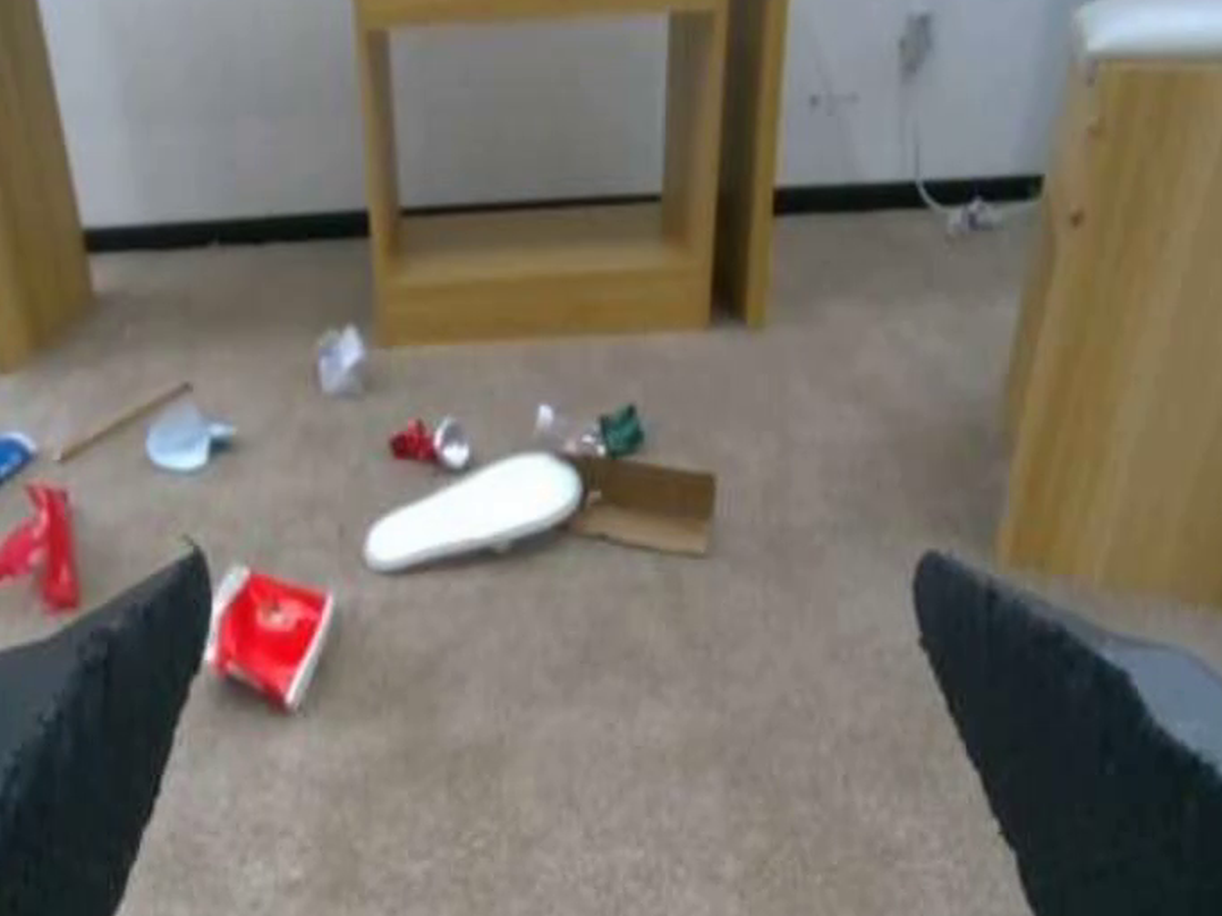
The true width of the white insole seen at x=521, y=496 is 3.1 in.
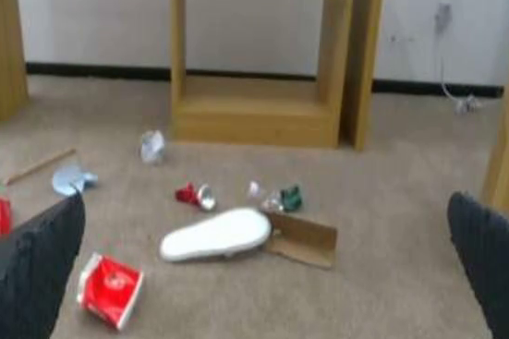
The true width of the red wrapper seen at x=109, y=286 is 4.3 in.
